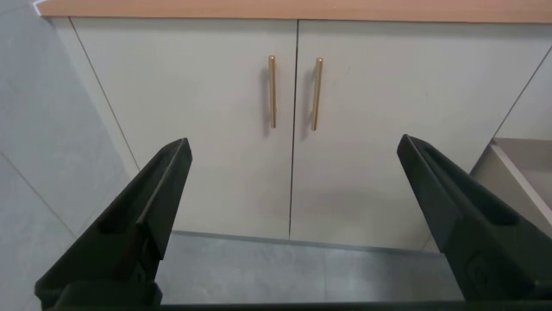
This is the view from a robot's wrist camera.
Input: Depth to the white cabinet doors at x=216, y=173, please. Tell me briefly.
Output: The white cabinet doors at x=216, y=173 lies at roughly 71.5 centimeters from the camera.
Input: Give me the range from the camera to the surface at x=121, y=162. Tell me briefly.
Output: The surface at x=121, y=162 appears at a camera distance of 71.4 centimeters.
Input: Checking: how far is the surface at x=175, y=12 from my camera right now? Tell me briefly.
Output: The surface at x=175, y=12 lies at roughly 46.0 centimeters from the camera.
Input: The surface at x=319, y=253 is how far from the camera? Tell me briefly.
Output: The distance between the lens and the surface at x=319, y=253 is 96.3 centimeters.
Input: At what distance from the camera does the surface at x=313, y=270 appear? Tell me briefly.
Output: The surface at x=313, y=270 has a depth from the camera of 92.3 centimeters.
